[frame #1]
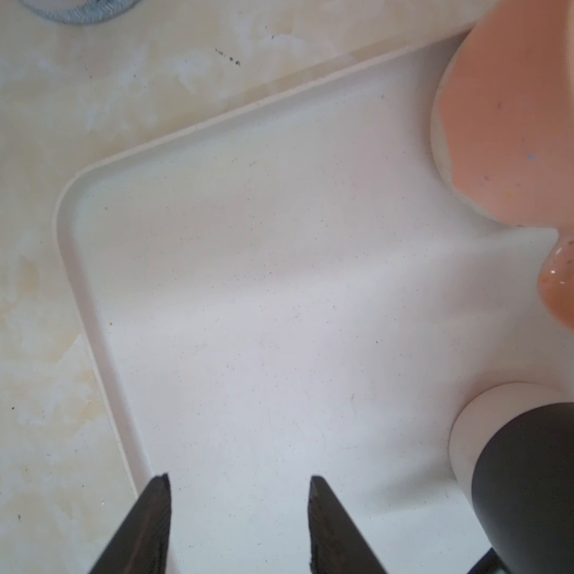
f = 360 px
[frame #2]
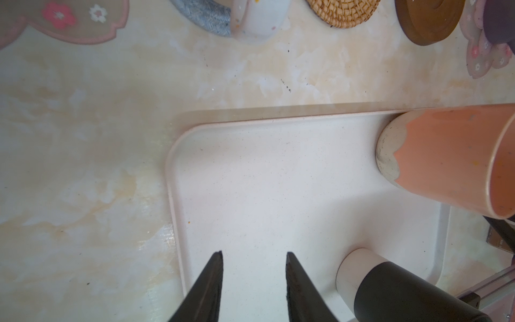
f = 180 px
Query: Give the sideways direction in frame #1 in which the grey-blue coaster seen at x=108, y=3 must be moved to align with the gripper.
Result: right
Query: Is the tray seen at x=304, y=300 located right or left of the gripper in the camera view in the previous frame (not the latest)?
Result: right
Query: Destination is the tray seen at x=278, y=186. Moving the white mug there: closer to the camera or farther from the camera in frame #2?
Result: farther
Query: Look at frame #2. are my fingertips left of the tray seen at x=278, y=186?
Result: yes
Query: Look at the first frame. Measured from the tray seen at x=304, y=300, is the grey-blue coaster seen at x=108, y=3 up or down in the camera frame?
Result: up
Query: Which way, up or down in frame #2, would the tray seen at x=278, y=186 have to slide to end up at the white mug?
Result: up
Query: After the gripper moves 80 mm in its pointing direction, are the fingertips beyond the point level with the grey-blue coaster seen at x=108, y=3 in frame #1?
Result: no
